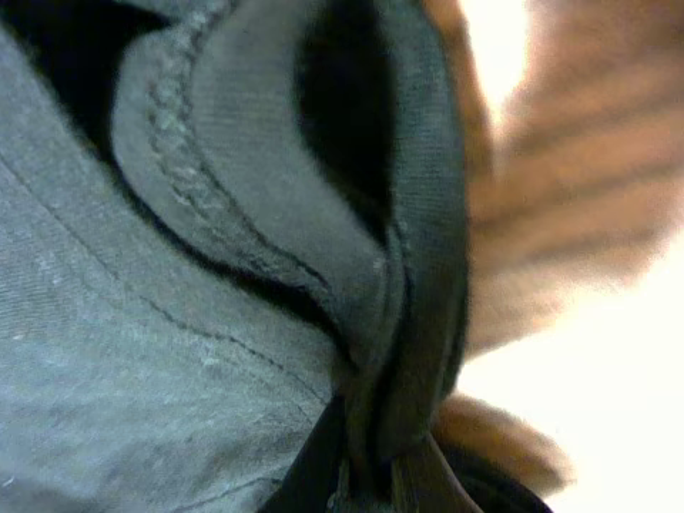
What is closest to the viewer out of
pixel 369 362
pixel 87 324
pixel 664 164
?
pixel 664 164

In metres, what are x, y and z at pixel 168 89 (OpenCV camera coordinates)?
(-0.027, -0.026, 0.074)

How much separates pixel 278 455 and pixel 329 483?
51 millimetres

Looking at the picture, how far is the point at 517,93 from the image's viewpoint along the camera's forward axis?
62 millimetres

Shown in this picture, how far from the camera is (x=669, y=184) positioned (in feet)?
0.207

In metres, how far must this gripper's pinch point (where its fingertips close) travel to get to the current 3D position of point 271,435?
0.026

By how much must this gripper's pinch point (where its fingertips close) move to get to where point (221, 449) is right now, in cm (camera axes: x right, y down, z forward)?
(-3.5, 1.4, 2.2)

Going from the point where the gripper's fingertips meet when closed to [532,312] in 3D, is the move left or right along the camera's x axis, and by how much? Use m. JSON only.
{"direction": "right", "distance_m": 0.029}

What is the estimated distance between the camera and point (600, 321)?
7.8 centimetres

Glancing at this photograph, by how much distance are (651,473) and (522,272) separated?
0.057 m

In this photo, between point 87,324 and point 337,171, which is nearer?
point 337,171

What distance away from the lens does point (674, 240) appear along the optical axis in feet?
0.219

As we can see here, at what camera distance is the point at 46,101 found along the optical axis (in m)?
0.082

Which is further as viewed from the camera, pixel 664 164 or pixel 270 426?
pixel 270 426

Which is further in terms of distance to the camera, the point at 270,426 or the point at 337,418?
the point at 270,426

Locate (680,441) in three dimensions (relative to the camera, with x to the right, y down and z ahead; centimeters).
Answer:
(6.7, 3.6, 8.6)

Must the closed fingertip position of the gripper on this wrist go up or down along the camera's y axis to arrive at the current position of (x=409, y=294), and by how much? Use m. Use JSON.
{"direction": "up", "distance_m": 0.028}

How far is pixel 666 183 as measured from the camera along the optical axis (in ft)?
0.206

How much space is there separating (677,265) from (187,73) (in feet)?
0.267

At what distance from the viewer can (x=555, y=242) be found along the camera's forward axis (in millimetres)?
73

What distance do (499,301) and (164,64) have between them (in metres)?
0.068

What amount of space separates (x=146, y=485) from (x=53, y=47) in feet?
0.375

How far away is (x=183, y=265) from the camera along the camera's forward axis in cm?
9.0

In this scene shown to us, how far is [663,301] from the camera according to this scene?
0.238 ft

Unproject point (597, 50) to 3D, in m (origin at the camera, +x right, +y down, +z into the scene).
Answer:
(0.033, -0.026, 0.057)

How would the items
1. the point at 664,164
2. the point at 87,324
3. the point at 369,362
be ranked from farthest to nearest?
the point at 87,324, the point at 369,362, the point at 664,164

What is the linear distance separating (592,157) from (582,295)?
0.081 ft
